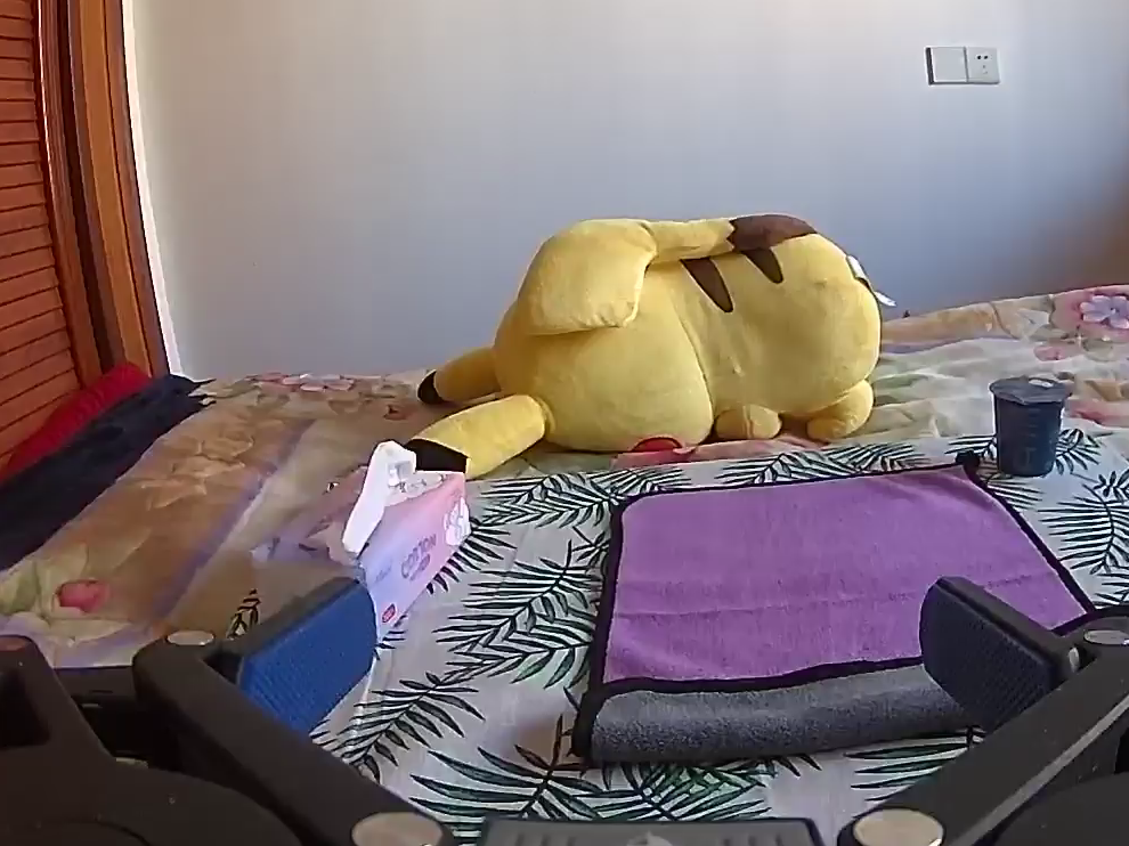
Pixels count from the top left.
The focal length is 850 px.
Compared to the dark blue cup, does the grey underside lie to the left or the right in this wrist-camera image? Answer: left
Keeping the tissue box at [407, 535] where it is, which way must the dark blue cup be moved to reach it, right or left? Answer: left
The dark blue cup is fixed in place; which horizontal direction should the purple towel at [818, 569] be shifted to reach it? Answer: right
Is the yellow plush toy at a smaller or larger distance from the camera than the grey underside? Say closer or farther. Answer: farther
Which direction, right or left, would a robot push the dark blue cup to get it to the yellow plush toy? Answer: left
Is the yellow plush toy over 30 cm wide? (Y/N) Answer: N
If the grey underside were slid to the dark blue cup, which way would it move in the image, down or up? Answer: up
